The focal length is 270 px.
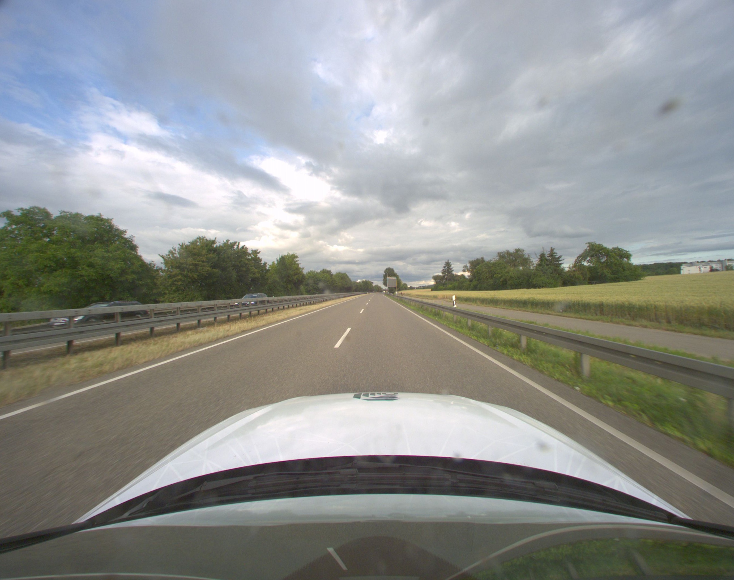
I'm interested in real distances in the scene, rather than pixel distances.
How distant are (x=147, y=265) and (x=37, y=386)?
102 feet

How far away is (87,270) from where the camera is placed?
23.5 metres

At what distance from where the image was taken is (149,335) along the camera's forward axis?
10646mm

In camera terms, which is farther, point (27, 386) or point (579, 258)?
point (579, 258)

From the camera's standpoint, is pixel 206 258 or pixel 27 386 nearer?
pixel 27 386

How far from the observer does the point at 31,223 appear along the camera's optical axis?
77.1ft

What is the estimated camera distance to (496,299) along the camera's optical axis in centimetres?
2900

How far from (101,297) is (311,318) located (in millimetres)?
27329

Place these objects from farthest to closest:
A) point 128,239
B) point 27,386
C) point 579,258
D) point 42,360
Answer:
point 579,258
point 128,239
point 42,360
point 27,386

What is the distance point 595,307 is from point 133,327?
2171cm

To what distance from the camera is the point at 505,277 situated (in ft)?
245

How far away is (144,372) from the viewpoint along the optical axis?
5.33 metres

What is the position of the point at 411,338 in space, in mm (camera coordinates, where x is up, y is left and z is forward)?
(-1575, -1234, 8727)

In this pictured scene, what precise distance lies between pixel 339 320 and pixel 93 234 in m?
27.6

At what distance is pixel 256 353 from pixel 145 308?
19.7 ft

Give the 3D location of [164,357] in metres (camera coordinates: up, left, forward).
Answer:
(-1.64, 4.97, 6.58)

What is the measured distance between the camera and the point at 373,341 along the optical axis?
328 inches

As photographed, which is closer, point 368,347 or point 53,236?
point 368,347

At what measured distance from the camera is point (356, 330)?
35.0 feet

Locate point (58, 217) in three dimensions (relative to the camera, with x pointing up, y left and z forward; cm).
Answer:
(689, 3074, 2693)

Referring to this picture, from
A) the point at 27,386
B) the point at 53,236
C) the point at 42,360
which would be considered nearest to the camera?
the point at 27,386

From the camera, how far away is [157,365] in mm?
5846

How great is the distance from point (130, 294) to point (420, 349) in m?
35.0
